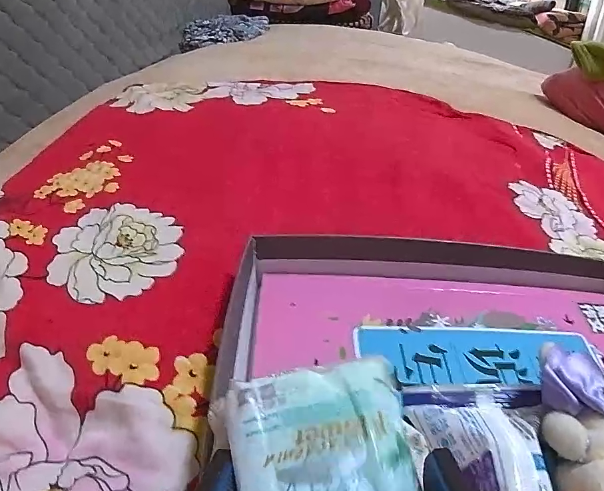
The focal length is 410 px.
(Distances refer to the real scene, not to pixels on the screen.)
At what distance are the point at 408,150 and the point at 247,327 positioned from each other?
30.0 centimetres

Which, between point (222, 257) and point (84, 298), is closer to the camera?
point (84, 298)

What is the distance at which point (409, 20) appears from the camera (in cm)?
216.5

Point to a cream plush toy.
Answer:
(601, 473)

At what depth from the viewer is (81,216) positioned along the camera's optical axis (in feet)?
1.00

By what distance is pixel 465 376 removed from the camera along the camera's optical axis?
204 millimetres

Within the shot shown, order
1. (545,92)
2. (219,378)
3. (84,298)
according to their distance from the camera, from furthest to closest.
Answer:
(545,92), (84,298), (219,378)

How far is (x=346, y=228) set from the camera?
31.5 centimetres

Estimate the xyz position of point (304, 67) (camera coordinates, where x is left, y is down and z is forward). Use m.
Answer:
(0.001, -0.369, 0.785)

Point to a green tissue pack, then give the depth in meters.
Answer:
(327, 486), 0.091 meters

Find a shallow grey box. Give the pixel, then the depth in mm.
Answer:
[407, 250], 266 mm

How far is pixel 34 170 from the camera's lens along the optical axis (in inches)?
14.67

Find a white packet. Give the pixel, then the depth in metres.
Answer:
(494,453), 0.128 metres

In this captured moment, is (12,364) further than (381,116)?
No

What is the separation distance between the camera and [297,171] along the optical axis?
14.94 inches

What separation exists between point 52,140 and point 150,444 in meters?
0.49

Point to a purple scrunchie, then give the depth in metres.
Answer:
[574,380], 0.145 metres

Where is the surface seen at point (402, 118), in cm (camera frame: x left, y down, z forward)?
(-12.3, -16.9, 50.2)

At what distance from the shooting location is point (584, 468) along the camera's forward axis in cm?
12.3

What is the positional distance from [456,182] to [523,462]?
31.6 centimetres

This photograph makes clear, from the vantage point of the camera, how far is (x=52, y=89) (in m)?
0.60

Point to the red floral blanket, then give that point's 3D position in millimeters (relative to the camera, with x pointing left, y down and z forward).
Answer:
[341, 166], at (-36, -77, 392)

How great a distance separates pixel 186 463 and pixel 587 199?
0.49 metres
